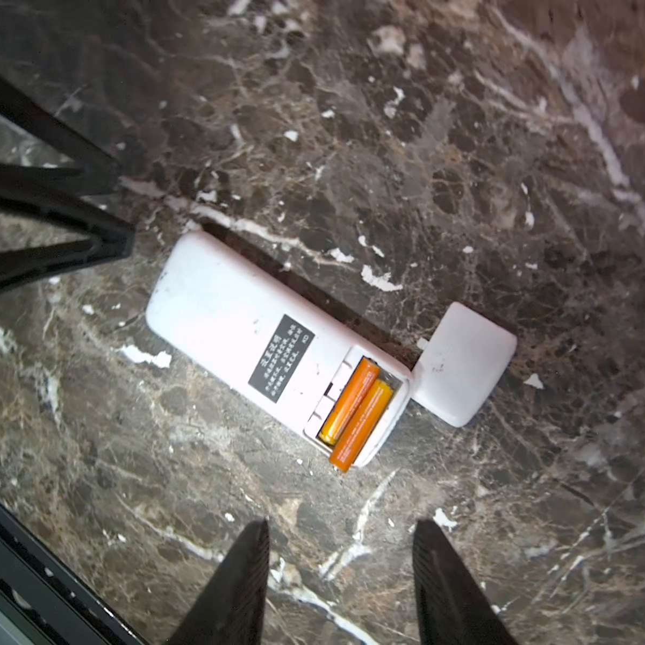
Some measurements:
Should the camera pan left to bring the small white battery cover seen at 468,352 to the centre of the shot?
No.
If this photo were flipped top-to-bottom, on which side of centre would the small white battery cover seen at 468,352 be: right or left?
Right.
